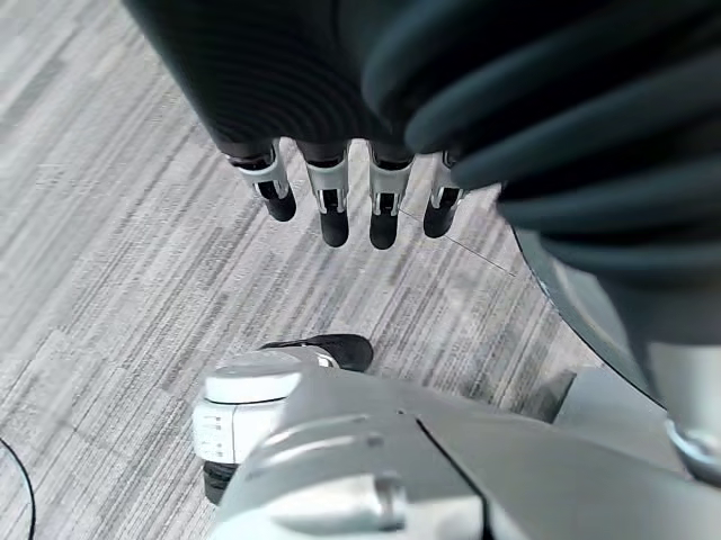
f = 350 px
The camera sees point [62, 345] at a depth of 55.6 centimeters.
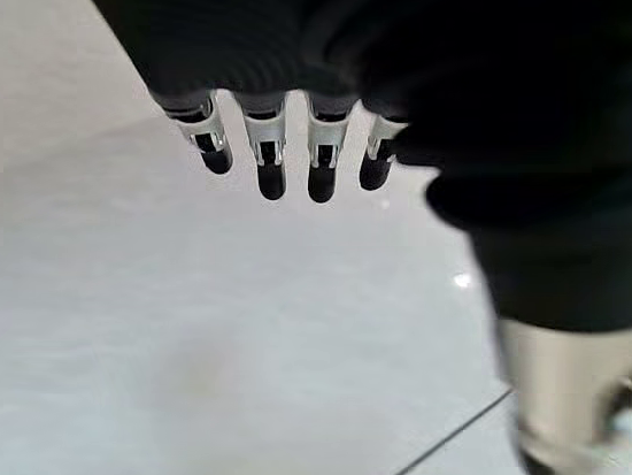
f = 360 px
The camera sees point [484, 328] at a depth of 70.2 centimeters.
